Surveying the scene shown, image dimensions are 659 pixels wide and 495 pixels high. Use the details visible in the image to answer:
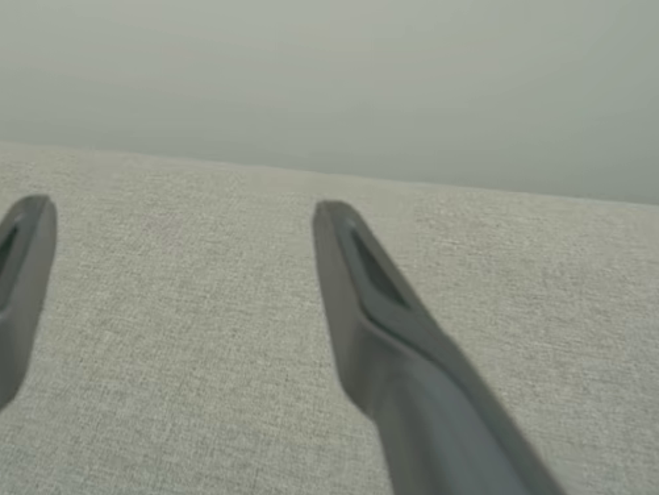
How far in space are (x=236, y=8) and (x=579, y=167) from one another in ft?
1.113

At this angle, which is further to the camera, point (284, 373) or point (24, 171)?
point (24, 171)

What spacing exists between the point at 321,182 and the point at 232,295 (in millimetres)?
148

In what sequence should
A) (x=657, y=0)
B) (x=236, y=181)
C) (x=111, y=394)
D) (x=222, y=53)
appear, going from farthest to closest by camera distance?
(x=222, y=53) > (x=657, y=0) > (x=236, y=181) > (x=111, y=394)

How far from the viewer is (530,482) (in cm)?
7.2

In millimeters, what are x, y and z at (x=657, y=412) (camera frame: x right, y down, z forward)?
(123, 62, 299)

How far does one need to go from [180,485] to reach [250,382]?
5.6 centimetres

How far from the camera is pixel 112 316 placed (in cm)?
30.9

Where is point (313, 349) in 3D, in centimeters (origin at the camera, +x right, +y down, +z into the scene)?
(-0.9, 4.5, 30.7)

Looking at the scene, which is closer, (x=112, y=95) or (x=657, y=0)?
(x=657, y=0)

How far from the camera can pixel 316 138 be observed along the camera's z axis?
66.4 centimetres

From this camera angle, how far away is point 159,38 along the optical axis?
2.063 ft

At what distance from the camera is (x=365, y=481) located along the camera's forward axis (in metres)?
0.257

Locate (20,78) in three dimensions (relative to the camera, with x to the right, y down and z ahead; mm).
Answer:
(-357, -195, 687)

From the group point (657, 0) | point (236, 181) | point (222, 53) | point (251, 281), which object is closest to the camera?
point (251, 281)

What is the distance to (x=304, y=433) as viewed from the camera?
0.886ft

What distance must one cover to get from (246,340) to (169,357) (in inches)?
1.44

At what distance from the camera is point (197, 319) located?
0.314 metres

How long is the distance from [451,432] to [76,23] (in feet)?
2.204

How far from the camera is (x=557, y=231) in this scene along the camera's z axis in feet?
1.364

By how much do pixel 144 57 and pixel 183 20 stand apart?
6.4 cm

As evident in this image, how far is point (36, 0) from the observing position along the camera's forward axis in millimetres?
626

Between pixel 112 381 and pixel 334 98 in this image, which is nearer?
pixel 112 381
